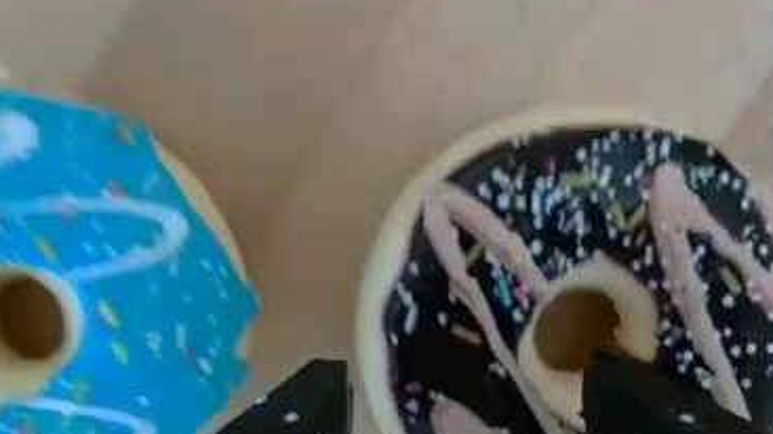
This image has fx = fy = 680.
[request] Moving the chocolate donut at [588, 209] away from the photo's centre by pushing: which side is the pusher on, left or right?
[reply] Left
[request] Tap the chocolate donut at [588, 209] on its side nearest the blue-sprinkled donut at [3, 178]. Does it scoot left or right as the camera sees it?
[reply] Right
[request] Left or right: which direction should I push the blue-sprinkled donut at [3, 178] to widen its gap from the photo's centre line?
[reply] Left
